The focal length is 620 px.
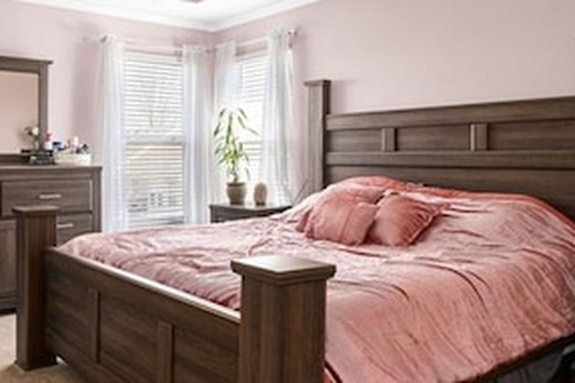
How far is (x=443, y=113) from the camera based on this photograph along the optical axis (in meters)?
4.09

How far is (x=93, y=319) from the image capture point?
2.89 metres

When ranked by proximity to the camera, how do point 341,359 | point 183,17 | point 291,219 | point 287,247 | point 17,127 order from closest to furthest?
1. point 341,359
2. point 287,247
3. point 291,219
4. point 17,127
5. point 183,17

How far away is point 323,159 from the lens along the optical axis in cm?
487

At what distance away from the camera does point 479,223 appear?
3.34 meters

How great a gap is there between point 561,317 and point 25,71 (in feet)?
13.5

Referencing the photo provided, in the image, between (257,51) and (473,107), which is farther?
(257,51)

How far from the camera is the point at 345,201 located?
3.75m

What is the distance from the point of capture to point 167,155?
584cm

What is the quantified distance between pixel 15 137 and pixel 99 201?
2.83ft

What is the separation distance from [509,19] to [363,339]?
255 centimetres

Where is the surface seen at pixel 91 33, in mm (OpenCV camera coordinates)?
(-1726, -1391, 5247)

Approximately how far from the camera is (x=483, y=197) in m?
3.61

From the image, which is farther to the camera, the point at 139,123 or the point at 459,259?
the point at 139,123

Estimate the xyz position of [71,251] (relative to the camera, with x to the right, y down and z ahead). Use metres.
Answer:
(-1.14, 0.31, 3.20)

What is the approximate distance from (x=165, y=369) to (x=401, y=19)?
305 centimetres

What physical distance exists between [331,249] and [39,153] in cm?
272

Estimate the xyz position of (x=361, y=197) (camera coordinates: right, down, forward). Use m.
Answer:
(0.44, 0.03, 3.84)

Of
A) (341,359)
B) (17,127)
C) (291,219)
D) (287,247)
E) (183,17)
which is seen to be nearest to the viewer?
(341,359)

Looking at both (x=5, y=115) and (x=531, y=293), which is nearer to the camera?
(x=531, y=293)

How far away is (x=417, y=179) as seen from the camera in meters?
4.23

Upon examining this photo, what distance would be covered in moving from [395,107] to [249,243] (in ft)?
5.57

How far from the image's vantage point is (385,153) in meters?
4.42
